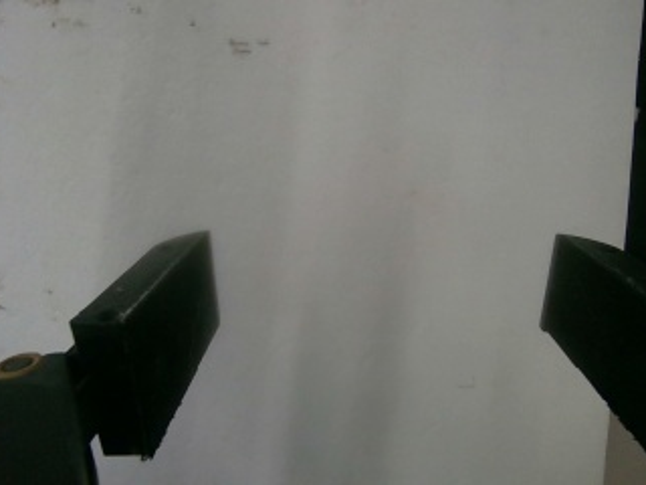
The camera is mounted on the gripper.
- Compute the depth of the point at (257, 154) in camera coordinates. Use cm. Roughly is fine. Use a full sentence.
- The distance from the camera to the point at (257, 154) is 18 centimeters.
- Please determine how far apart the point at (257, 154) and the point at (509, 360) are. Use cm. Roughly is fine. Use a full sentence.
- A straight line from the point at (257, 154) to the point at (509, 360) would be 13 centimeters long.
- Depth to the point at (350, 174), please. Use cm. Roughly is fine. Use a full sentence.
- Measured from the camera, the point at (350, 174) is 18 centimeters away.
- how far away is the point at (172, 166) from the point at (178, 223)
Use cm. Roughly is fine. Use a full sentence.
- A straight line from the point at (178, 223) to the point at (172, 166) would be 2 centimeters long.
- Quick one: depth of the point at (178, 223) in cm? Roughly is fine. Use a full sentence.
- The point at (178, 223) has a depth from the camera of 18 centimeters.
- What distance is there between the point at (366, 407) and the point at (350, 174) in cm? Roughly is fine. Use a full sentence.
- The direct distance between the point at (366, 407) and the point at (350, 174) works out to 10 centimeters.
